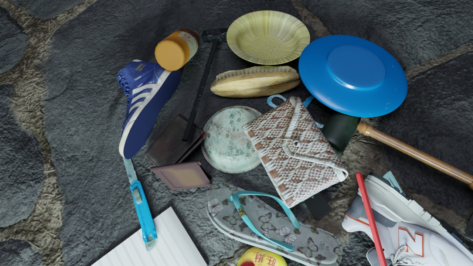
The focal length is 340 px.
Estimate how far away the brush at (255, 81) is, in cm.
73.4
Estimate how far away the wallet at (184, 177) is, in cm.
64.5
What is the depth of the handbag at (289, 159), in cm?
61.9
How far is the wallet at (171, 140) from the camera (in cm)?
71.0
